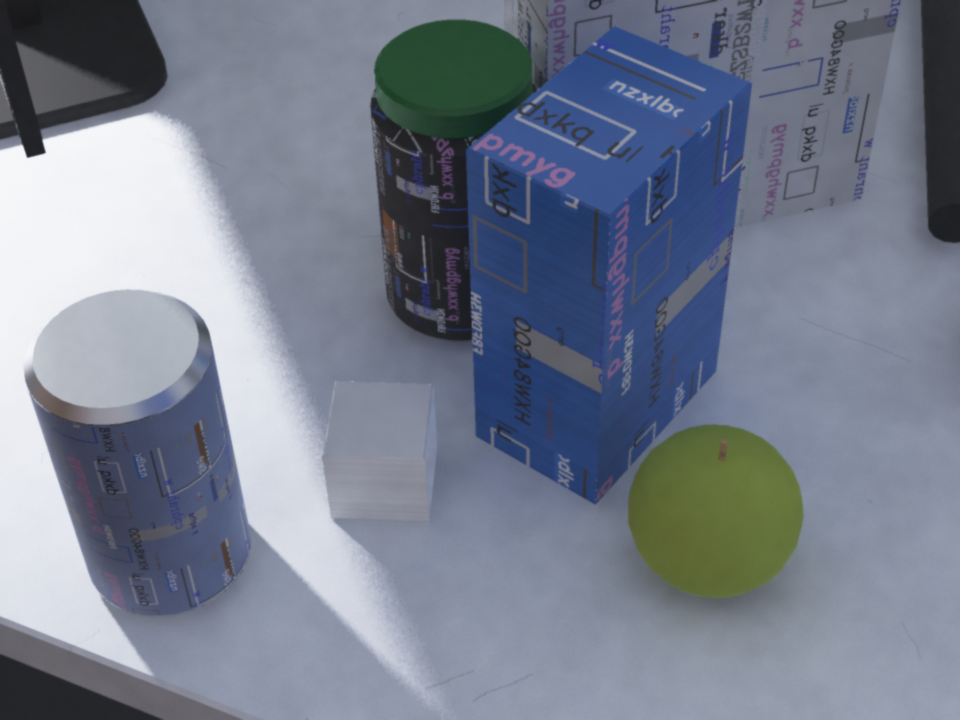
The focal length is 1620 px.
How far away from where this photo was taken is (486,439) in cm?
69.3

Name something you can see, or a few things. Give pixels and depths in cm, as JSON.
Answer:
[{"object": "block", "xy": [380, 451], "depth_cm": 64.0}, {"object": "jar", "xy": [426, 159], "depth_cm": 65.5}]

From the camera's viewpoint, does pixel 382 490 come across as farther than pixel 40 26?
No

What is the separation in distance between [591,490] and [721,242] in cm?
11.4

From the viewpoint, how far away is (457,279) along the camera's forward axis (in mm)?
702

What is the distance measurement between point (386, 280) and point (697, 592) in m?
0.21

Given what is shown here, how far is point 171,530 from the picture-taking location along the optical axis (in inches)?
23.48

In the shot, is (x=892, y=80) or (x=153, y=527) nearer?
(x=153, y=527)

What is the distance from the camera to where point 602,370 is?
61.1 cm

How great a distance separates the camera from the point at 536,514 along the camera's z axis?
668mm

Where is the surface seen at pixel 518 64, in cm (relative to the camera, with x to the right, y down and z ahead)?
(1.6, -12.0, 66.0)

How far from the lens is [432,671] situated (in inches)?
24.30

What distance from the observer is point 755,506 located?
0.60 meters

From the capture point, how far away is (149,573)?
0.61 metres

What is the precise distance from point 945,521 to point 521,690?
19.1 cm

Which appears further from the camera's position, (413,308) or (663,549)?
(413,308)

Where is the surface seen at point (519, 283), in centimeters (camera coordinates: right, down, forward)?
(1.5, -2.9, 61.1)

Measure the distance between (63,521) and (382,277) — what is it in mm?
191
